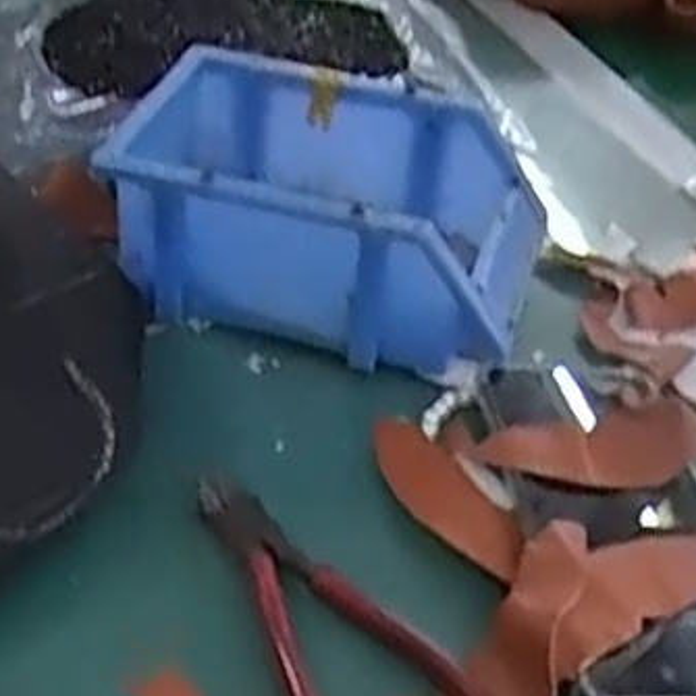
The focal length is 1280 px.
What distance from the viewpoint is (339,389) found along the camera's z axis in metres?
0.54

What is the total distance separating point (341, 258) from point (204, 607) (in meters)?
0.15

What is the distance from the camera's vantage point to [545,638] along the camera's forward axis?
0.41 metres

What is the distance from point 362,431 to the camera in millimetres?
521

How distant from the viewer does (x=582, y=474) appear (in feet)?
1.55

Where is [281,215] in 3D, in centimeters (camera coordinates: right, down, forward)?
(-2.7, -5.3, 51.5)

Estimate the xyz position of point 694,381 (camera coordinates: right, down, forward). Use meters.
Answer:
(0.147, 0.014, 0.543)

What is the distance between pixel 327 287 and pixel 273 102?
14.1cm

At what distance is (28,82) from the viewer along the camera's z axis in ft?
2.37

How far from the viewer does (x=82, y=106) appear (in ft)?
2.20

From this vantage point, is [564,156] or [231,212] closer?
[231,212]

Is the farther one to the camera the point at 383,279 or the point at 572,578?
the point at 383,279

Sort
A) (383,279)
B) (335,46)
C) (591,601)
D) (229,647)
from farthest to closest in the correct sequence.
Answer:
(335,46)
(383,279)
(229,647)
(591,601)

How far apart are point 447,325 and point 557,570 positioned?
0.446 feet

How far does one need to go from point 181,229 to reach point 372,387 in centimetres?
10.4

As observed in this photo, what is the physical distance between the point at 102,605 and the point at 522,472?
159 millimetres

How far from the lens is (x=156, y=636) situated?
451 millimetres

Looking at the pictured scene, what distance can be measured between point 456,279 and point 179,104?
17.9cm

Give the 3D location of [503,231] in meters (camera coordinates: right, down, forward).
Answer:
(0.068, -0.051, 0.562)

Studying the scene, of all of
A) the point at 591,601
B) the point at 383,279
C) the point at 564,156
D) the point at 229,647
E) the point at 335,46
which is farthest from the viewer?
the point at 564,156

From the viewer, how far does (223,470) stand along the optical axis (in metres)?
0.49

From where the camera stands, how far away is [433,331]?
53.6 cm
